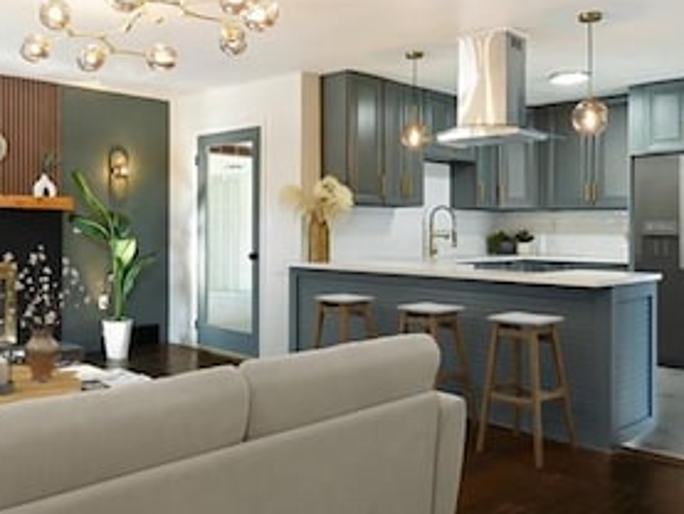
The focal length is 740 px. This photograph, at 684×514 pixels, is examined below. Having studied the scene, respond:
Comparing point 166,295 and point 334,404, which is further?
point 166,295

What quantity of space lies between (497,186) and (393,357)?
5756 mm

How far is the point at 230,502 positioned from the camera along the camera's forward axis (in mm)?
1787

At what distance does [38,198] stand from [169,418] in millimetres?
4635

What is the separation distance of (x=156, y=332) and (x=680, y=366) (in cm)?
455

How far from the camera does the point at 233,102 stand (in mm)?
6518

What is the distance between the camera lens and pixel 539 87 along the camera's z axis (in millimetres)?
6718

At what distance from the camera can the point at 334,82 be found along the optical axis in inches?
239

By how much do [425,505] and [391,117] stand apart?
444 cm

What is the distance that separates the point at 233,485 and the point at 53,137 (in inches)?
204

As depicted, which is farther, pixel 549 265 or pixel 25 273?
pixel 549 265

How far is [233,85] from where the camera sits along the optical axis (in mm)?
6456

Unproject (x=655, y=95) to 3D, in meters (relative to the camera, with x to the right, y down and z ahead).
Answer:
(2.54, -1.35, 6.50)

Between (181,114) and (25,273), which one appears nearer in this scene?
(25,273)

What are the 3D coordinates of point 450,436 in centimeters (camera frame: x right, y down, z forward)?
(34, 58, 251)

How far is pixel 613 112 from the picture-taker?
7.26 metres

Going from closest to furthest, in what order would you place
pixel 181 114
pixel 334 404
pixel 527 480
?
pixel 334 404
pixel 527 480
pixel 181 114

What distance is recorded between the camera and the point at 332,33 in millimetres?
4795

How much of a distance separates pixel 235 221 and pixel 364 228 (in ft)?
3.75

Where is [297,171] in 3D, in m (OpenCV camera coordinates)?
(-0.39, -0.70, 6.01)

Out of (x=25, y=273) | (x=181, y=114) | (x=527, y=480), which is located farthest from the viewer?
(x=181, y=114)

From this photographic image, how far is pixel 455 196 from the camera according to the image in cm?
792

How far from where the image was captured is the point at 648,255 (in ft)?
21.8
